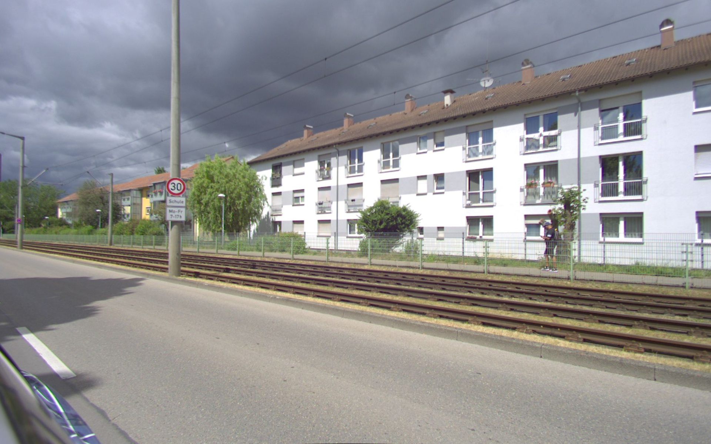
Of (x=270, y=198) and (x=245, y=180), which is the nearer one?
(x=245, y=180)

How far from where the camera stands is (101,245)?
129 ft

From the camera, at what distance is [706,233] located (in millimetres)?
15805

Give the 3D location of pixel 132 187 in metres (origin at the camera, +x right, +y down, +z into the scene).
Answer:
(-38.99, -5.73, 66.03)

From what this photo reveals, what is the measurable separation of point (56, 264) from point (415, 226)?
18.3 meters

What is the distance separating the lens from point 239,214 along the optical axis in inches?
1277

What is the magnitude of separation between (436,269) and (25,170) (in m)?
37.2

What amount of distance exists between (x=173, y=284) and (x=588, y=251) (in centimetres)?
1854

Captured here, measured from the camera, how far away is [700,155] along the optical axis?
1572cm

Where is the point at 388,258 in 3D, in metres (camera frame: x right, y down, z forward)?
(1.86, 1.81, 18.05)

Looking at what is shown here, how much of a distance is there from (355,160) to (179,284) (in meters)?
23.2

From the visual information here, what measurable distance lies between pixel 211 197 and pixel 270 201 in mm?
6480

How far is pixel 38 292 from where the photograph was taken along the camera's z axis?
31.0 ft

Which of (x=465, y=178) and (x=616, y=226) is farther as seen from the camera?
(x=465, y=178)

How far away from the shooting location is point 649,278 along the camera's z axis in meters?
10.8

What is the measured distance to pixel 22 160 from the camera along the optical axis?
32150mm

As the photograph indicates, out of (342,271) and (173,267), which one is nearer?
(342,271)

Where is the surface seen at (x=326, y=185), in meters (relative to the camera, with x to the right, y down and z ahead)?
(-2.00, -2.93, 31.22)

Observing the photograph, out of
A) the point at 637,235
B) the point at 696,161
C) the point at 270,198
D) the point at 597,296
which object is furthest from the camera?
the point at 270,198

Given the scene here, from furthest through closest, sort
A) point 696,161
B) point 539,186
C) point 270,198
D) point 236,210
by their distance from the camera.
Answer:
point 270,198
point 236,210
point 539,186
point 696,161

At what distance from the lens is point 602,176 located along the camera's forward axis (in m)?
18.3

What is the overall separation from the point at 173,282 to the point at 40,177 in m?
32.8

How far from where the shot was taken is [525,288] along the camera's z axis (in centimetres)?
1025
